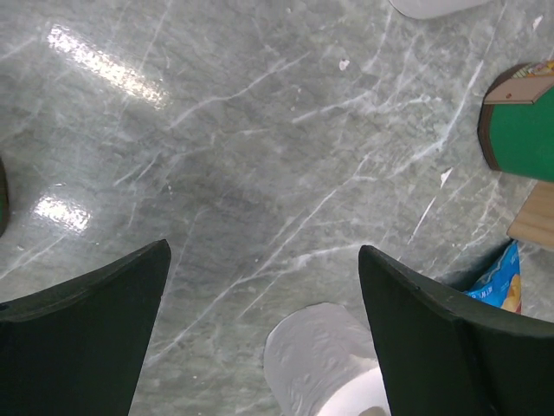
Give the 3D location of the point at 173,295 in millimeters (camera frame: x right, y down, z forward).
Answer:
(-87, 73, 288)

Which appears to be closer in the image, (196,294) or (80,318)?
(80,318)

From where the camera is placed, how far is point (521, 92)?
331 mm

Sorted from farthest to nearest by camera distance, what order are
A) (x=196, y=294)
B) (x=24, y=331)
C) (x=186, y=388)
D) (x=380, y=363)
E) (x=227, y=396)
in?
(x=227, y=396) → (x=186, y=388) → (x=196, y=294) → (x=380, y=363) → (x=24, y=331)

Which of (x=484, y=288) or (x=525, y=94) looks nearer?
(x=525, y=94)

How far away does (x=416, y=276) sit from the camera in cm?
10.5

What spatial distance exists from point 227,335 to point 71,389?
0.250 meters

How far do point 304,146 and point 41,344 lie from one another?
0.839 ft

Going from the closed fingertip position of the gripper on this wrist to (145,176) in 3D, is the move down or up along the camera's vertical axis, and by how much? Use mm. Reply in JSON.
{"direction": "up", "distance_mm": 43}

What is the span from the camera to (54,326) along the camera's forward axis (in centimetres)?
7.4

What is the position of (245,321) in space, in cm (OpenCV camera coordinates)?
(-2.9, 10.5, 32.2)

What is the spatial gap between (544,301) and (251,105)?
557 millimetres

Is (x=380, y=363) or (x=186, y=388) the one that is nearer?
(x=380, y=363)

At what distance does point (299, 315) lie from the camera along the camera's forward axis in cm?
33.8

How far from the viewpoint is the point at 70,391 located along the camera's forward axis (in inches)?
3.16

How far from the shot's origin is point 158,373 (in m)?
0.302

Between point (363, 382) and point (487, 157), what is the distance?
0.289 meters

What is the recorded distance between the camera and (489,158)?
38.4cm

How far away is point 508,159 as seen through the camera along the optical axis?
36.0 cm

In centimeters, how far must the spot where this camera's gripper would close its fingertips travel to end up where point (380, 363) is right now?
6.4

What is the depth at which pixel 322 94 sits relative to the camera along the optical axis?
29.4cm

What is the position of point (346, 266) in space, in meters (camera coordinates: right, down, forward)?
(0.074, 0.058, 0.353)

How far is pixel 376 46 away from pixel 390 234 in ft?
0.614

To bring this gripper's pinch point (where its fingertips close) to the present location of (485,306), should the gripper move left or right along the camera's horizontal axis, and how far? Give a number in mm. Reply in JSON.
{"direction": "right", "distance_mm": 57}

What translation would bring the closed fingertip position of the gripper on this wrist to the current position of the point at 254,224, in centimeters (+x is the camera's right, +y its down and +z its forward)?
(-1.3, -0.5, 15.1)

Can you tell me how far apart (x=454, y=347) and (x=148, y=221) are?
0.785 ft

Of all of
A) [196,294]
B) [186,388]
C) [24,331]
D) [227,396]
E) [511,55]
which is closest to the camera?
[24,331]
